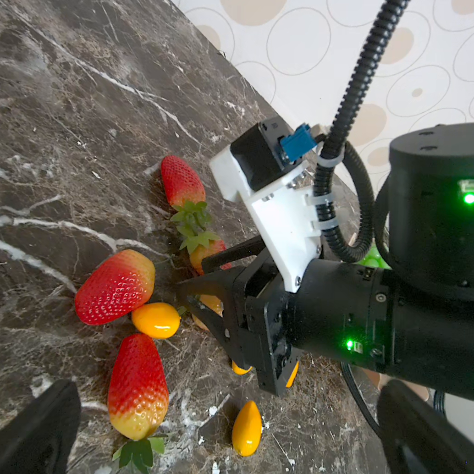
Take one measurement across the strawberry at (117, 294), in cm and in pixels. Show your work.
Real size ~ 3.7 cm
Endpoints: (101, 264), (128, 312)
Size in the image = sqrt((128 - 101)**2 + (312 - 264)**2) = 55 px
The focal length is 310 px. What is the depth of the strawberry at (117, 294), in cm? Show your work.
Depth = focal length * real size / size in the image = 310 * 3.7 / 55 = 20.9 cm
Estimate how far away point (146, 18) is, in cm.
38.8
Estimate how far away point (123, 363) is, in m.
0.20
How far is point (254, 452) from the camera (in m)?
0.28
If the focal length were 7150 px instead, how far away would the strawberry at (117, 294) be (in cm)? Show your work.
Depth = focal length * real size / size in the image = 7150 * 3.7 / 55 = 481.0 cm
